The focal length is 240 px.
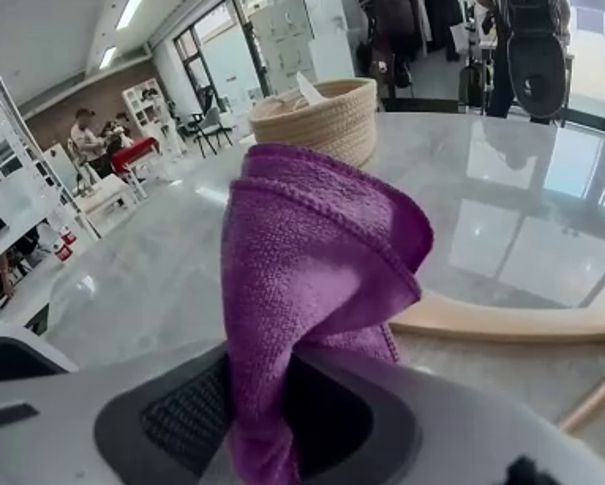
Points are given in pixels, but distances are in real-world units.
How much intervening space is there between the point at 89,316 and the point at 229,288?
24.6 centimetres

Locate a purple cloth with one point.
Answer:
(307, 239)

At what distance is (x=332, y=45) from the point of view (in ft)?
6.909

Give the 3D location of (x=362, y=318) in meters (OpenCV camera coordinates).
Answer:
(0.025, 0.031, 0.098)

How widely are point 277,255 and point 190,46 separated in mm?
6214

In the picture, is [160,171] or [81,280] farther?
[160,171]

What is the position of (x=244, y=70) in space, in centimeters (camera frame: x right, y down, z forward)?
(-99.7, -322.0, 370.8)

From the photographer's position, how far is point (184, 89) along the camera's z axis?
4.542 m

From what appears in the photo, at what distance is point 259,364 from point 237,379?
13 millimetres

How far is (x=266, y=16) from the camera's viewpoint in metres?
2.289

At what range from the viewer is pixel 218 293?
0.199 m

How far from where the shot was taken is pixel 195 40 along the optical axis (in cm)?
371.5

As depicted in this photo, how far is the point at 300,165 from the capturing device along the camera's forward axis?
0.091 meters

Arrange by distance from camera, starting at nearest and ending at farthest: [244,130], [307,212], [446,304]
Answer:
[307,212] → [446,304] → [244,130]

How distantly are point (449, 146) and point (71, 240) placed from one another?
1.672m

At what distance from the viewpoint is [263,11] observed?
7.400 ft

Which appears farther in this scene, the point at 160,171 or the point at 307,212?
the point at 160,171

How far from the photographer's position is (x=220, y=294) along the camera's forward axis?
0.647 feet
